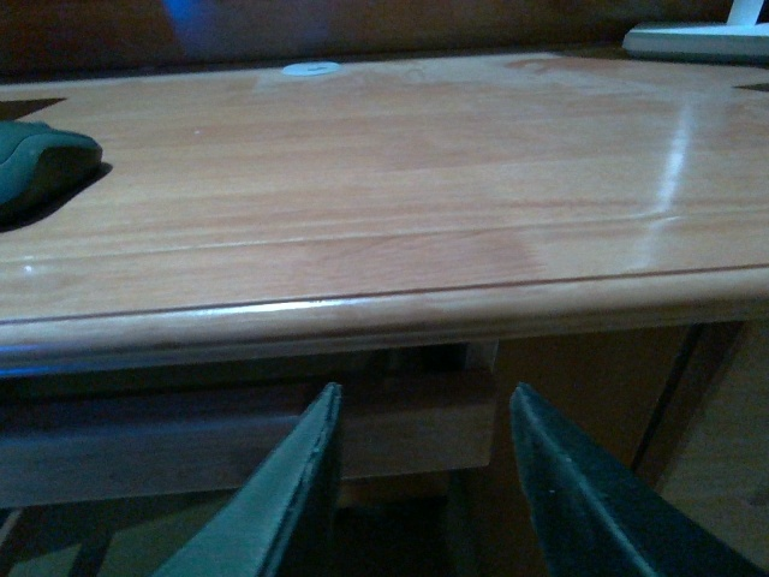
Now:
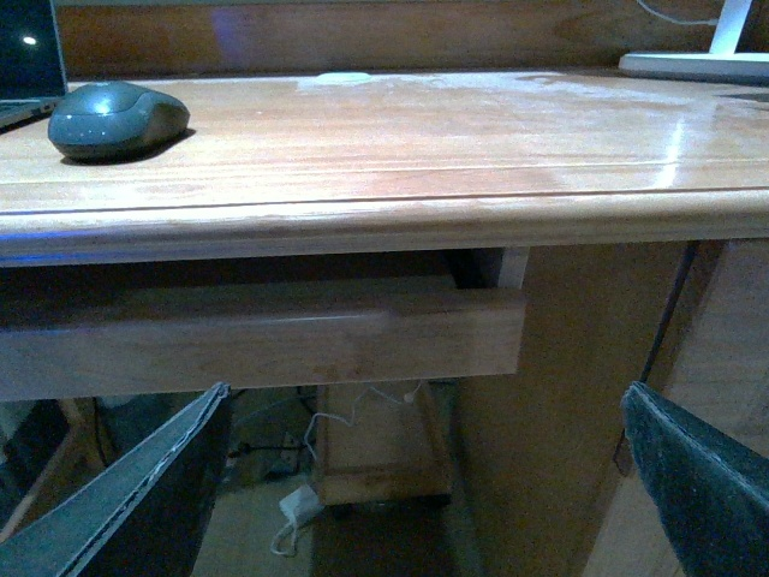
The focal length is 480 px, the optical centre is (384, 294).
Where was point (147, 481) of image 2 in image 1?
on the gripper
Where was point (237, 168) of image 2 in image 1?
[135, 240]
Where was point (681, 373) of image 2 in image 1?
[687, 448]
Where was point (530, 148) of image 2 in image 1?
[505, 190]
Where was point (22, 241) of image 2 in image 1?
out of view
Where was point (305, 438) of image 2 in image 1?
hidden
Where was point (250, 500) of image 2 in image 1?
hidden
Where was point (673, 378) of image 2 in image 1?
[677, 452]
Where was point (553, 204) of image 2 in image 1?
[522, 300]
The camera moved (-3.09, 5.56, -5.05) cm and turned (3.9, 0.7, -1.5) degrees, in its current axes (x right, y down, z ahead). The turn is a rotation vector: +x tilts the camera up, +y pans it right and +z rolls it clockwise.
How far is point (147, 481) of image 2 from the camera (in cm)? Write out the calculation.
Match in image 1: it moves with the camera, so can't triangulate
Depth by eye ≈ 7.0 cm
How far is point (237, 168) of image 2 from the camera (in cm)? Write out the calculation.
Match in image 1: (135, 240)
Lens distortion: small
With the camera's turn undone = (135, 240) rotated by (-3.9, -0.7, 1.5) degrees = (130, 266)
Shift in x = 130 − 237 = -107 px
Pixels from centre = 130 − 384 = -254 px
Depth = (focal length × move right − pixels from centre × move ahead) ÷ shift = (480 × (-3.09) − (-254) × (-5.05)) ÷ (-107) = (-1483.2 − 1282.7) ÷ (-107) = -2765.9 ÷ (-107) = 25.8 cm
